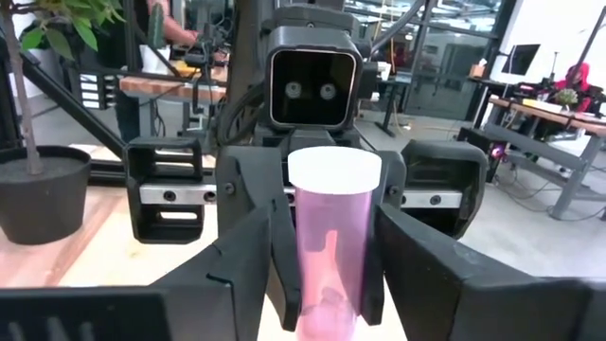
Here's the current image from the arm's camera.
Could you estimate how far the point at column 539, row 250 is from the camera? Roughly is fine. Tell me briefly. The distance from the camera to the point at column 539, row 250 is 2.1 m.
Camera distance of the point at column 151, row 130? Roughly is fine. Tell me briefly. Measured from the camera, the point at column 151, row 130 is 1.5 m away.
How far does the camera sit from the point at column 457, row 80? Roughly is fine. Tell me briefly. The point at column 457, row 80 is at a depth of 4.9 m.
